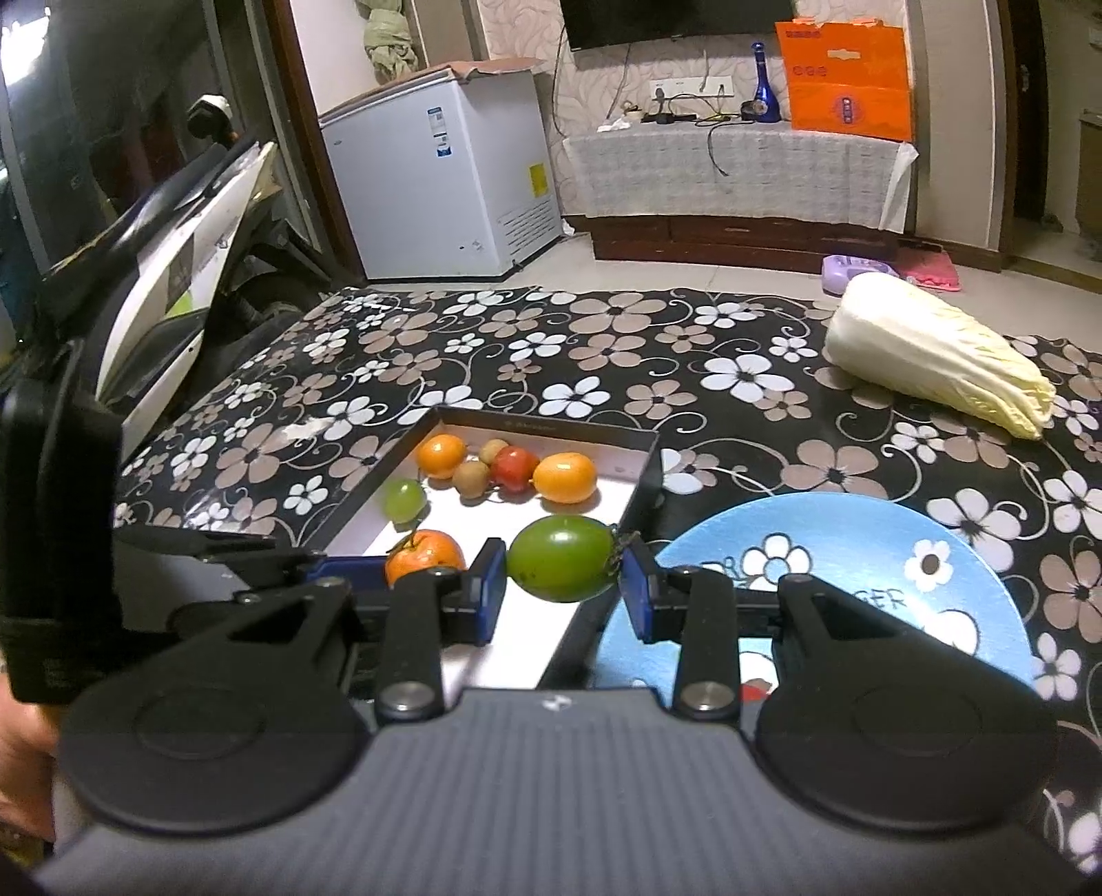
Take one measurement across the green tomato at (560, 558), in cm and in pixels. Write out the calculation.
True size: about 2.3 cm
Edge pixels: (560, 515), (560, 602)
Size in pixels = 602 - 515 = 87 px
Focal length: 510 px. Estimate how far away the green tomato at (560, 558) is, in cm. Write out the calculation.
Depth = focal length * true size / size in pixels = 510 * 2.3 / 87 = 13.5 cm
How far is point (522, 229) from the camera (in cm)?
199.1
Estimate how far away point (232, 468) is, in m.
0.434
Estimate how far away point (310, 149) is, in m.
1.852
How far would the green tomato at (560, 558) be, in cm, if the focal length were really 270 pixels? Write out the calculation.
Depth = focal length * true size / size in pixels = 270 * 2.3 / 87 = 7.1 cm
